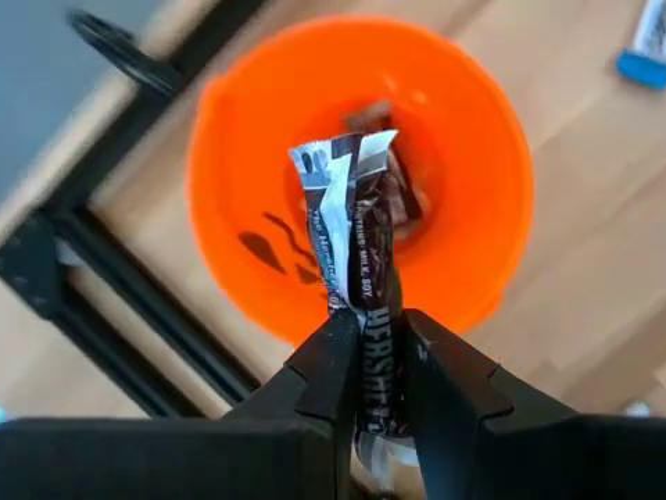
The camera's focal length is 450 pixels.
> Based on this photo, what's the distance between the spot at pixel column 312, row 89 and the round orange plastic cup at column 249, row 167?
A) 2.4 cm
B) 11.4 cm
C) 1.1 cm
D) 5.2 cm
D
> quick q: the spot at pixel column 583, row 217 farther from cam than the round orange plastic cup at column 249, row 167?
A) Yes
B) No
A
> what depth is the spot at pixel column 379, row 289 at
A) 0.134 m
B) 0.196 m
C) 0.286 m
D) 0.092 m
D
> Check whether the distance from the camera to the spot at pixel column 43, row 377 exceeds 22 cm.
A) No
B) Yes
B
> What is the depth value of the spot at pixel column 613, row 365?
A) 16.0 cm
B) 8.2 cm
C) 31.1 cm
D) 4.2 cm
C
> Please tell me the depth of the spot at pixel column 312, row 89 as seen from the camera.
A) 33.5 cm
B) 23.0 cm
B
